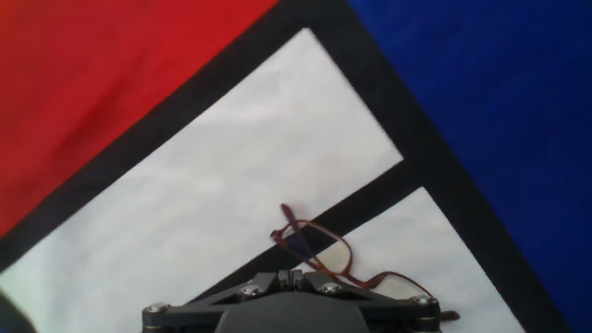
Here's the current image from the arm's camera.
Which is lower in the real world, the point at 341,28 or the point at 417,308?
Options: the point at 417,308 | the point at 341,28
the point at 341,28
